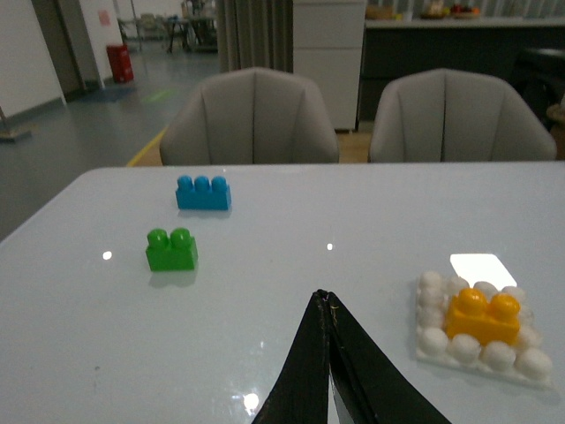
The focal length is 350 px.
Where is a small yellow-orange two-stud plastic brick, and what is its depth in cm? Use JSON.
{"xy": [491, 321], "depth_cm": 36.4}
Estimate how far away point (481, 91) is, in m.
0.991
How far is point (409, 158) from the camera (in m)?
1.011
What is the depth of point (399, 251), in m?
0.552
